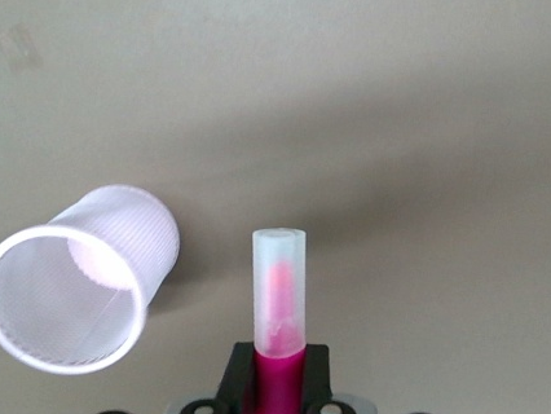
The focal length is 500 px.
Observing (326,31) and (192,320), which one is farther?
(192,320)

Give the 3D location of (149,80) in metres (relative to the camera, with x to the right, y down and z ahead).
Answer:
(-0.084, -0.085, 0.339)

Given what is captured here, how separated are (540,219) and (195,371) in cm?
29.1

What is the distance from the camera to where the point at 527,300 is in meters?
0.379

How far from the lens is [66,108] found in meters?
0.348

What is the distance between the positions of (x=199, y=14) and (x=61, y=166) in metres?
0.144

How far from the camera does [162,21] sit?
32.6 centimetres

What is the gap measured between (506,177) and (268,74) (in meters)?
0.184

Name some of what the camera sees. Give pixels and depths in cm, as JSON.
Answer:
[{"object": "pink cup", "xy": [74, 282], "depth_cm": 36.9}, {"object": "pink marker", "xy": [280, 295], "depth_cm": 14.4}]

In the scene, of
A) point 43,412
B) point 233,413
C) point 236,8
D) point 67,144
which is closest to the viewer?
point 233,413

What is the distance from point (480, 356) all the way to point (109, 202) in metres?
0.305

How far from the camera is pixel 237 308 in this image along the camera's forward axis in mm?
392

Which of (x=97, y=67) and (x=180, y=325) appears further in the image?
(x=180, y=325)

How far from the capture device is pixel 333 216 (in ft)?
1.194

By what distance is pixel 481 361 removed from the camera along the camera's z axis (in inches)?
15.67

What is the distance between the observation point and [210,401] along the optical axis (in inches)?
4.88

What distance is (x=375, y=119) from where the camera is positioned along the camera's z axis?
0.340m

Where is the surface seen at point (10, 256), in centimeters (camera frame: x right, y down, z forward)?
(-15.2, 2.8, 29.9)
